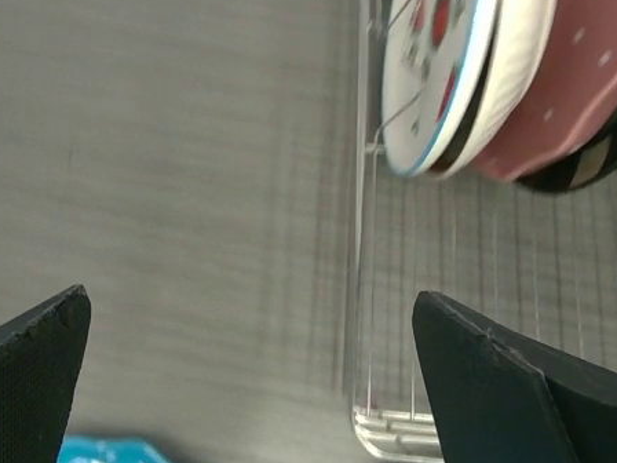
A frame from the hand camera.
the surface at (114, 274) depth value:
15.7 in
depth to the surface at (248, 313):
15.7 in
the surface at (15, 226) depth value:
15.8 in
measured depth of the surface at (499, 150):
14.0 in
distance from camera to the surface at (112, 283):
15.6 in
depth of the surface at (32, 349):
4.2 in
